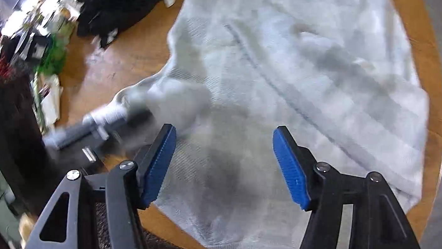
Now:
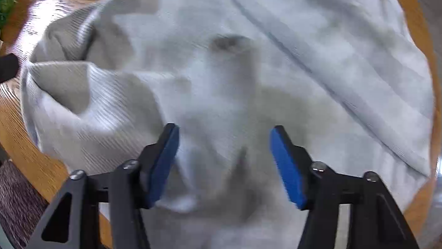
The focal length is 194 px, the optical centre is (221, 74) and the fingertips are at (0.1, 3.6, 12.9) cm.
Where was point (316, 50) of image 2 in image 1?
[321, 109]
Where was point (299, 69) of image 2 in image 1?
[307, 124]
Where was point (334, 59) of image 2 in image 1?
[336, 114]
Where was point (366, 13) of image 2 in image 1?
[369, 67]
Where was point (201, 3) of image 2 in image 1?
[237, 76]
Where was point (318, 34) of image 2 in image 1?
[324, 96]
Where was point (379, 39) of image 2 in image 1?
[379, 88]
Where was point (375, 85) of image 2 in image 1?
[369, 131]
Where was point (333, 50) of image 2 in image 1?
[335, 107]
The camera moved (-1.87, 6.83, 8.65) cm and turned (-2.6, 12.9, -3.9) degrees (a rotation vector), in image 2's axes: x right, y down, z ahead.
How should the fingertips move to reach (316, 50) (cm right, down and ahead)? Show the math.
In image 1: (321, 109)
Lens distortion: too large to triangulate
Depth ≈ 17.8 cm
Right of the camera ≈ 9.5 cm
Down from the camera ≈ -2.5 cm
From the fingertips = (right, down, depth) - fingertips = (9.5, -2.5, 17.8) - (0.1, 3.6, 12.9) = (9.4, -6.1, 4.9) cm
If I closed now, would that point be between the fingertips? no
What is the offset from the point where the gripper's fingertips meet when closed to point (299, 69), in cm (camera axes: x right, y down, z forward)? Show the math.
In image 1: (307, 124)
Lens distortion: too large to triangulate
Depth ≈ 17.7 cm
Right of the camera ≈ 7.5 cm
Down from the camera ≈ -0.5 cm
From the fingertips = (right, down, depth) - fingertips = (7.5, -0.5, 17.7) - (0.1, 3.6, 12.9) = (7.4, -4.1, 4.8) cm
If I closed now, would that point be between the fingertips? no
